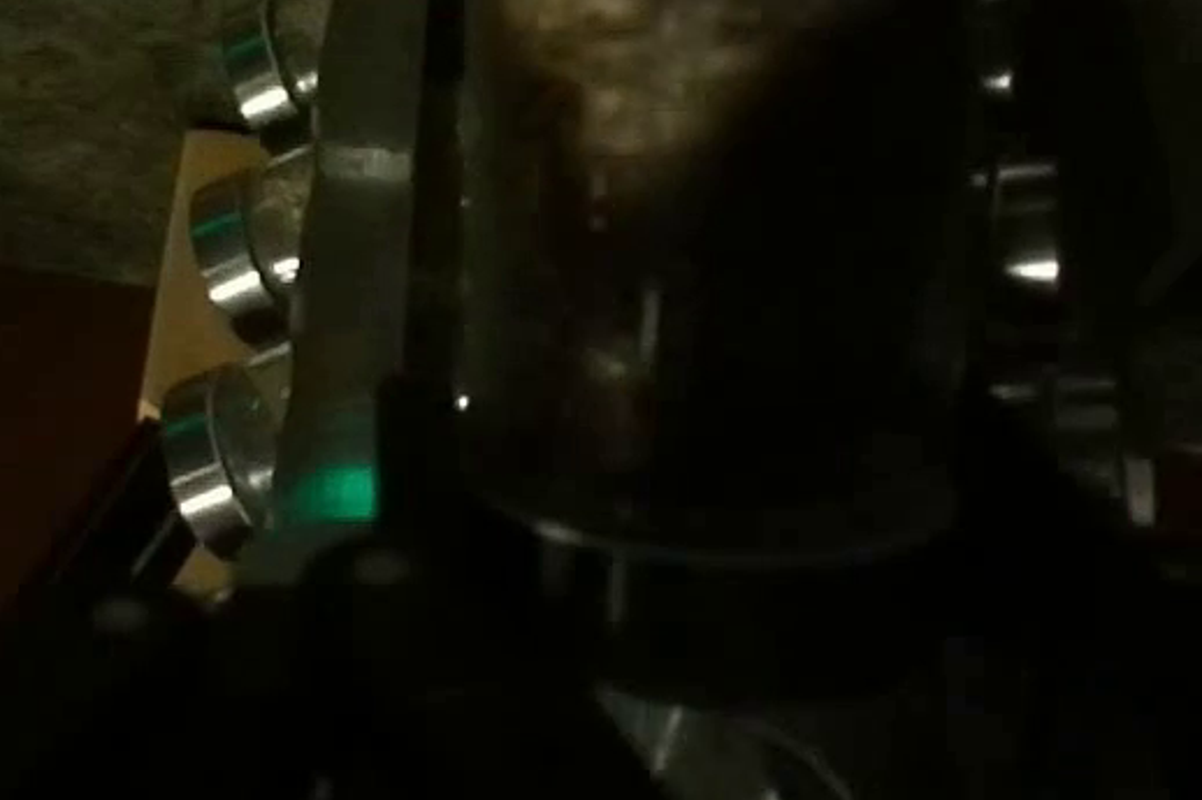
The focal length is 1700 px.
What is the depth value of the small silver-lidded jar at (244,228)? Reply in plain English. 40.2 cm from the camera.
